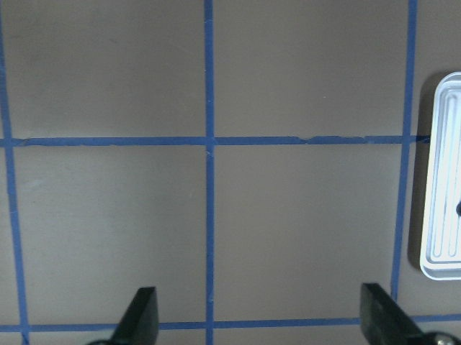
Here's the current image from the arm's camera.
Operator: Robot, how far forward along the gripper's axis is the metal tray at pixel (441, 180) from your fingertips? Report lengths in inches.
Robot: approximately 10 inches
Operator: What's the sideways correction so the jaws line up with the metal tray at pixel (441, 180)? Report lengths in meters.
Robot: 0.25 meters to the right
